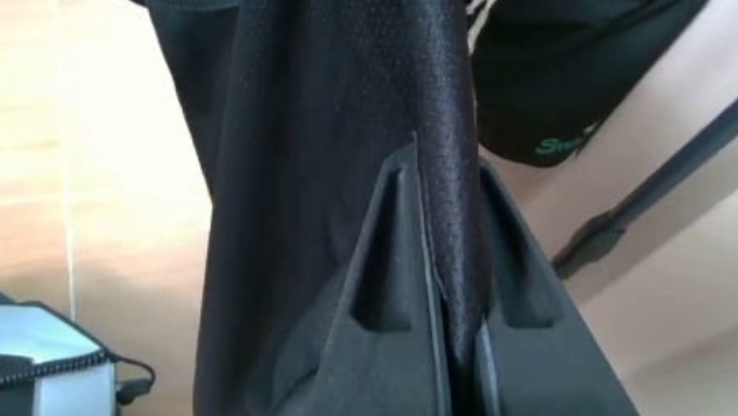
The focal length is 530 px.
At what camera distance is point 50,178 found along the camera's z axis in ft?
3.787

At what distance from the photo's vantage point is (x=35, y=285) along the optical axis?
41.10 inches

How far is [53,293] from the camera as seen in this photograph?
3.431 feet

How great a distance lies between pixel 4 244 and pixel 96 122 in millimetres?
337

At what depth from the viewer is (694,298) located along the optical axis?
68.0cm

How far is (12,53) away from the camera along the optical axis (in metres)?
1.283

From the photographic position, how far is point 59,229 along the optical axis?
1109 mm

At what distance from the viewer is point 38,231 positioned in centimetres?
109.5

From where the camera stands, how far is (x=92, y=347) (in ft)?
2.636

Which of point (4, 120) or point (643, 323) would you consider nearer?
point (643, 323)

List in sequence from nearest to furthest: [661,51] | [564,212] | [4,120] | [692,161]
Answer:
[692,161], [661,51], [564,212], [4,120]

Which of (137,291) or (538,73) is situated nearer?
(538,73)

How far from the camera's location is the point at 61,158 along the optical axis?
3.886 ft

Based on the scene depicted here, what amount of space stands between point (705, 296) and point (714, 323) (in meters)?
0.041

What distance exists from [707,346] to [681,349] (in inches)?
1.74

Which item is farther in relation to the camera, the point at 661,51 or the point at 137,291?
the point at 137,291

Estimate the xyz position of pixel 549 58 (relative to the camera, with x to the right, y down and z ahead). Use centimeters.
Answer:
(22.2, -18.3, 62.8)

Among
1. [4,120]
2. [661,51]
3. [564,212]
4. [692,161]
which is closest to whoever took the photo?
[692,161]

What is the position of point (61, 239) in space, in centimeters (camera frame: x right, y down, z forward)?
(-61.9, 6.2, 109.9)

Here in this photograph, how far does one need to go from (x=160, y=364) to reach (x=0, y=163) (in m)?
0.553

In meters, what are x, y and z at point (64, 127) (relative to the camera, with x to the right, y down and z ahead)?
(-0.689, -0.184, 1.223)

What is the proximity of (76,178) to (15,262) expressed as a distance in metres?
0.211

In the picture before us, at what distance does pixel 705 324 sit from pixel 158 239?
1.016m
